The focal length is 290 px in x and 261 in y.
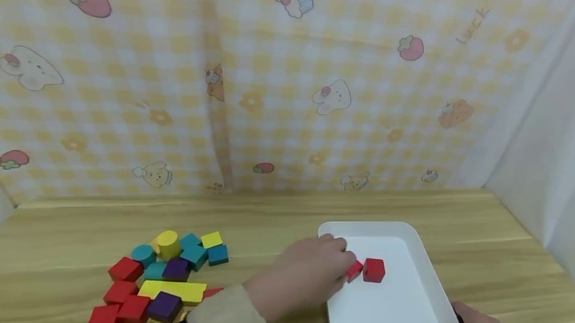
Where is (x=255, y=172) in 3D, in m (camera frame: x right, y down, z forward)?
(-0.059, 0.022, 0.579)

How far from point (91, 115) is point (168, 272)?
0.290 m

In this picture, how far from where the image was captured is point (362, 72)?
1.496ft

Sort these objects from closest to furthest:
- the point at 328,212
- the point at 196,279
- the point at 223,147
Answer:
the point at 196,279 → the point at 223,147 → the point at 328,212

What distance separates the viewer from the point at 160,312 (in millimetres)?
402

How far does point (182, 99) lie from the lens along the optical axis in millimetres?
462

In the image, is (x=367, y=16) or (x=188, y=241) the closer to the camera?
(x=367, y=16)

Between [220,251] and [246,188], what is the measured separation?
16.1cm

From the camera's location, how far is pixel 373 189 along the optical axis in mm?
657

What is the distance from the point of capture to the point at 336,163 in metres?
0.585

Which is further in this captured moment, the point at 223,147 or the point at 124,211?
the point at 124,211

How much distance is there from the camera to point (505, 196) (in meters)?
0.641

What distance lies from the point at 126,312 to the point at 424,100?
1.901ft

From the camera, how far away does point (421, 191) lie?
66.8cm

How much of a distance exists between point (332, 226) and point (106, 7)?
1.544ft

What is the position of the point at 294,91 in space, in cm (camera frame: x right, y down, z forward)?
(1.2, -12.1, 45.3)

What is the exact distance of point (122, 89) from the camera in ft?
1.457

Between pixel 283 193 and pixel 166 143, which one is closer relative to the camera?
pixel 166 143

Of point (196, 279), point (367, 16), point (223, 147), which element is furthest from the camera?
point (223, 147)

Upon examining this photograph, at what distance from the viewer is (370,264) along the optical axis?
486mm

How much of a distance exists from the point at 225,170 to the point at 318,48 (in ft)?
1.010

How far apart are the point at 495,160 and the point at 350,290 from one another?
1.543ft

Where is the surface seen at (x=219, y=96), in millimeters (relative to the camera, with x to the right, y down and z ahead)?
(-108, -117, 479)
